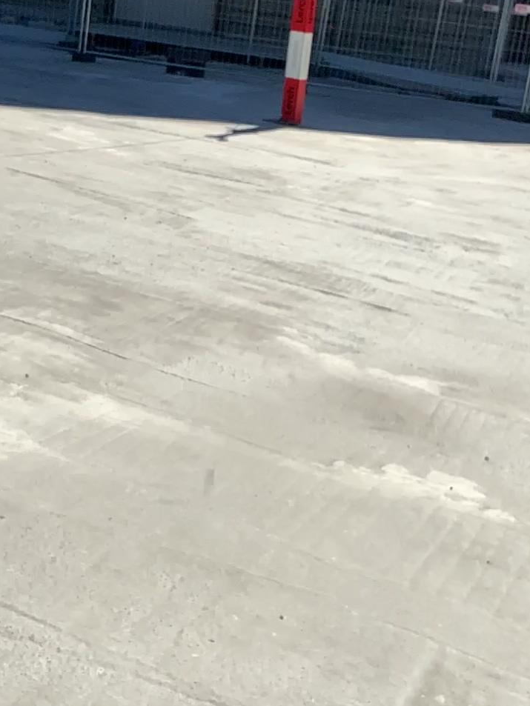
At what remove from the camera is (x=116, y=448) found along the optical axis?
327 cm

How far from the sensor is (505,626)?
8.69 ft

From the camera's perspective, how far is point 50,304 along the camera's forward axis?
4.48 metres

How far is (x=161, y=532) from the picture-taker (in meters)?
2.83

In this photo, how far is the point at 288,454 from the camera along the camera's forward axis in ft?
11.2

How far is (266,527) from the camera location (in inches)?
116

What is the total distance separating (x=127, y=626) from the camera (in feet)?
8.00

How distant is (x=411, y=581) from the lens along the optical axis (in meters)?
2.78
